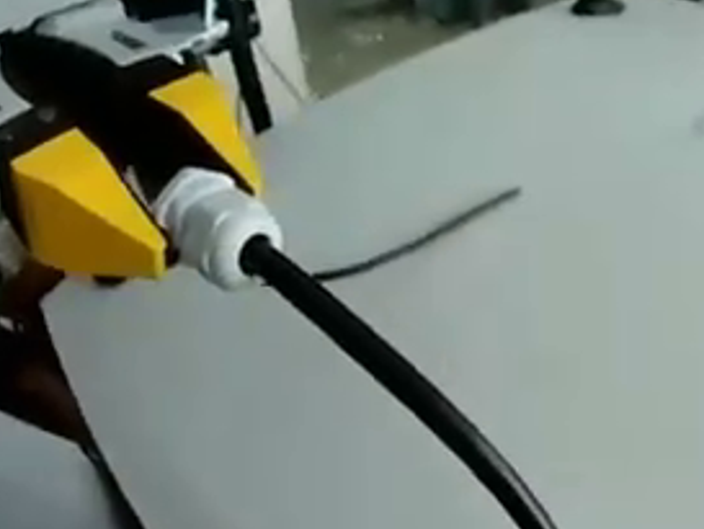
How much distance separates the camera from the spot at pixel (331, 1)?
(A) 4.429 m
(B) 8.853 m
A
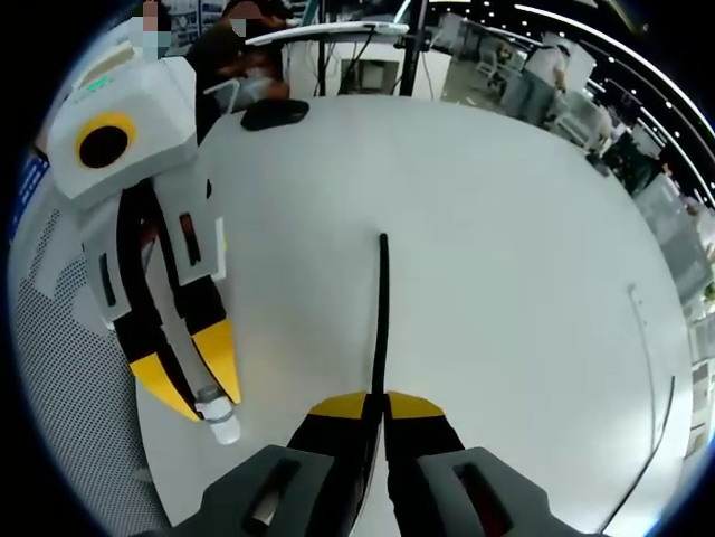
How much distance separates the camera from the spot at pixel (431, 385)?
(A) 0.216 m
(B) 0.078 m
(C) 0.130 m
C
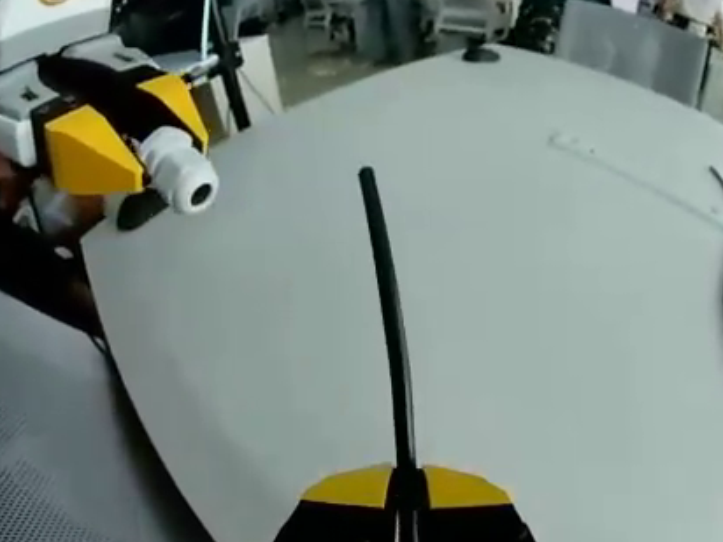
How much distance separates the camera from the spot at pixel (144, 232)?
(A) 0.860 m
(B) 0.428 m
B
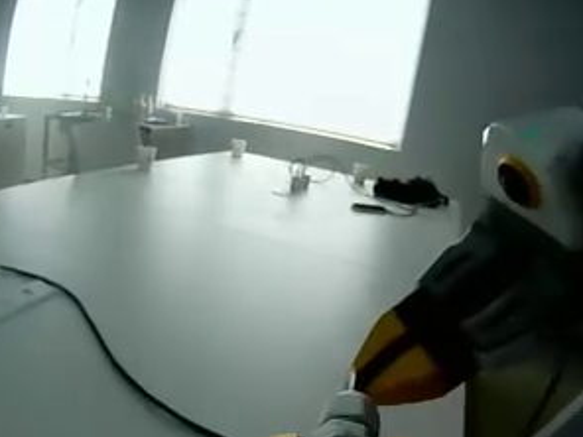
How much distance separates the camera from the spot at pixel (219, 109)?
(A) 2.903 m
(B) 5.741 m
A
